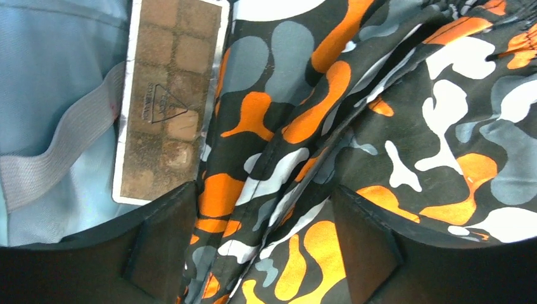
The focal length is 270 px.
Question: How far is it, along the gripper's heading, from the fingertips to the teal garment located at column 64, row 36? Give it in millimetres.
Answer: 27 mm

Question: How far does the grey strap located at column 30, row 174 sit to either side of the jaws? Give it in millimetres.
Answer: 89 mm to the left

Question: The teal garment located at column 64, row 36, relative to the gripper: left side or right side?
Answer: Left

